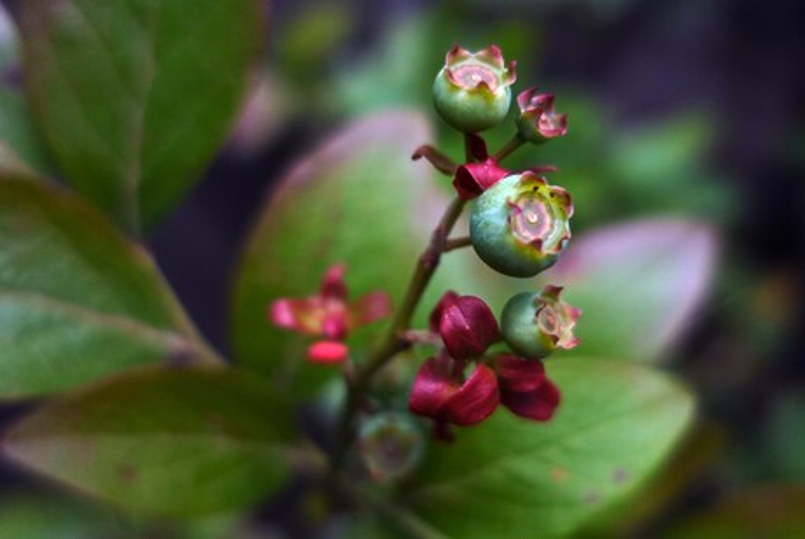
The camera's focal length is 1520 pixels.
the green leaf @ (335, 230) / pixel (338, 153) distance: 1 centimetre
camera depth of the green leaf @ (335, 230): 16 centimetres
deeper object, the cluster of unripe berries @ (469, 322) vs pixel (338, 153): pixel (338, 153)
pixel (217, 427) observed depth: 16 centimetres
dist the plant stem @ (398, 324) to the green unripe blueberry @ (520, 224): 2 centimetres
